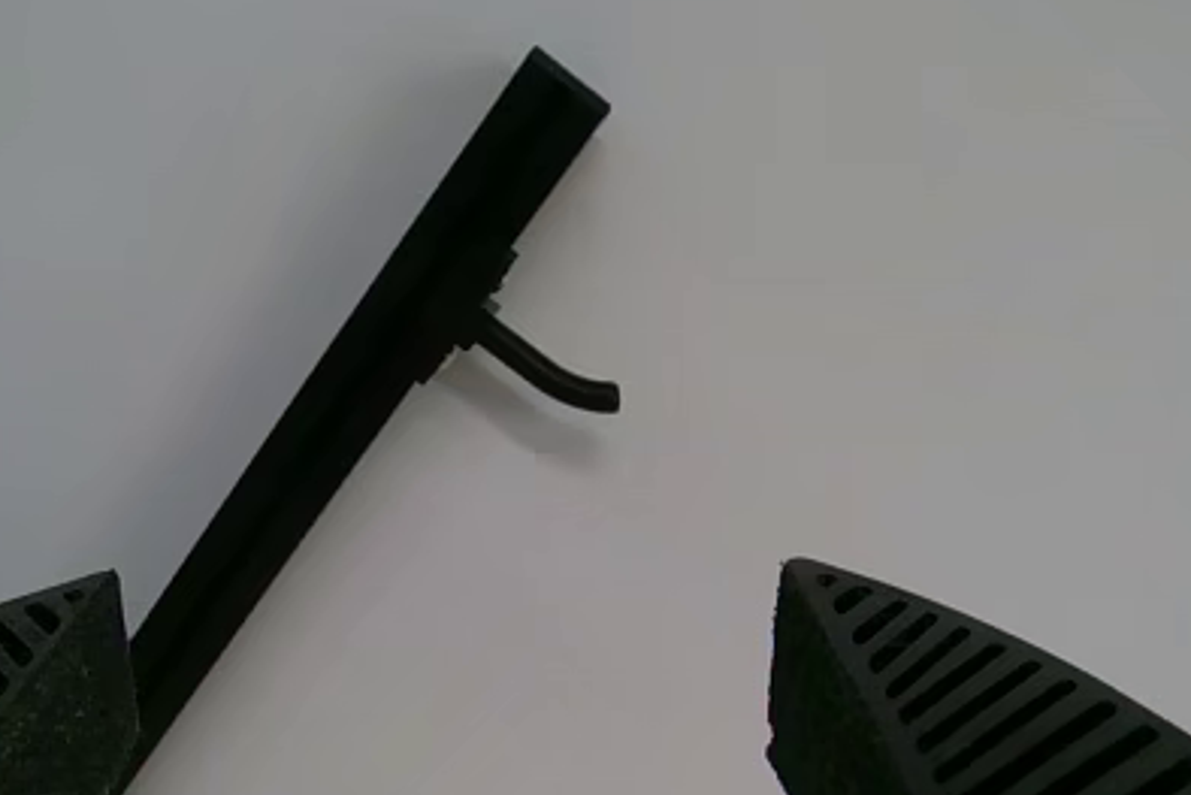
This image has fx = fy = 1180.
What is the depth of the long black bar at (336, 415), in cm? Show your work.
Physical size ≈ 3.9 cm
Opposite edges: (299, 390), (371, 439)
Size in pixels = sqrt((371 - 299)^2 + (439 - 390)^2) = 87 px
Distance from the camera = focal length * physical size / size in pixels = 1180 * 3.9 / 87 = 52.9 cm
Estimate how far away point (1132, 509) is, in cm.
56.6
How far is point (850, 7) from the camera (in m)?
0.503
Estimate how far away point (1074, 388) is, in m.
0.549
